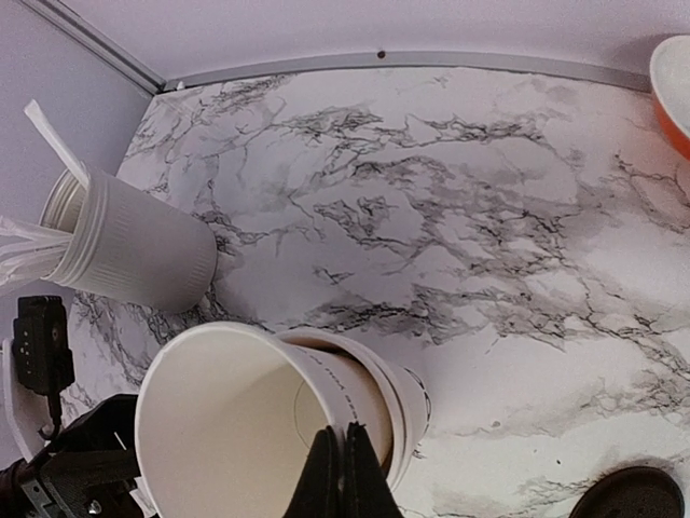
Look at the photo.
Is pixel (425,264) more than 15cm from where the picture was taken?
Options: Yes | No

Yes

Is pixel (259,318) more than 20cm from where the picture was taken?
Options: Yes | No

Yes

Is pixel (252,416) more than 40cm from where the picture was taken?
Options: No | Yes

No

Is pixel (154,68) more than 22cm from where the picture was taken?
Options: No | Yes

Yes

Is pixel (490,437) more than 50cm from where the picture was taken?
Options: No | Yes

No

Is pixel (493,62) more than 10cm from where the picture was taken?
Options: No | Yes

Yes

